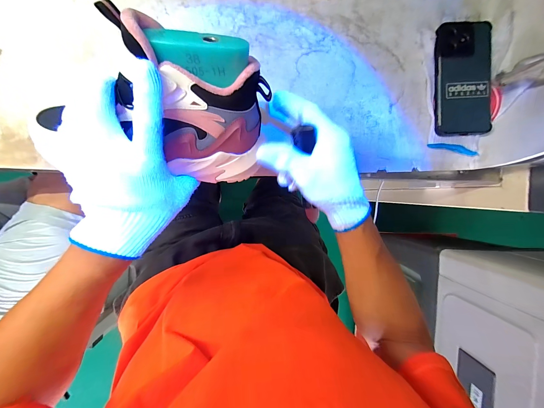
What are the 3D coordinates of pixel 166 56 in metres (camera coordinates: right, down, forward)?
(-0.095, -0.133, 0.215)

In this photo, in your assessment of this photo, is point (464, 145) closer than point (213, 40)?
No

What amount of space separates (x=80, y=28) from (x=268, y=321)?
0.472m

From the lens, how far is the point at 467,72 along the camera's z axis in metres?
0.358

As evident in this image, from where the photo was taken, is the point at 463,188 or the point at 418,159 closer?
the point at 418,159

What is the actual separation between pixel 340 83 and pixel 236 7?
0.186 metres

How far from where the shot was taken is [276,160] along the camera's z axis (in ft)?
0.873

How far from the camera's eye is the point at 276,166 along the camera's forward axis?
268 mm

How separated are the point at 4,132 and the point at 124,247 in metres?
0.264

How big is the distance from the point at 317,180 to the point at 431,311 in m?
0.663

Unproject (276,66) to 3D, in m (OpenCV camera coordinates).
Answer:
(0.007, -0.205, 0.355)

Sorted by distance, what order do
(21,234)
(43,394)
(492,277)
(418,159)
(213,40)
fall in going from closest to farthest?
(213,40), (43,394), (418,159), (21,234), (492,277)

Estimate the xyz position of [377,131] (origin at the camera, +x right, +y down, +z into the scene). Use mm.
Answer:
(165, -113, 372)

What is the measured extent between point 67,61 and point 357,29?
42.3 cm

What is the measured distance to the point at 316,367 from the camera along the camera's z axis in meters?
0.221

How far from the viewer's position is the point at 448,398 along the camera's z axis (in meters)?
0.230

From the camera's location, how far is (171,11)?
0.338 metres

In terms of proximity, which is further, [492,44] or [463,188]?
[463,188]

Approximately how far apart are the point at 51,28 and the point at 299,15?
1.139 ft

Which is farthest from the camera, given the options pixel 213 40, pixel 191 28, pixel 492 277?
pixel 492 277

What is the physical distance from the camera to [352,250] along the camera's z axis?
316 mm

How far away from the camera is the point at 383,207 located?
4.987ft

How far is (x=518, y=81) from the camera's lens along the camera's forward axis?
0.345m
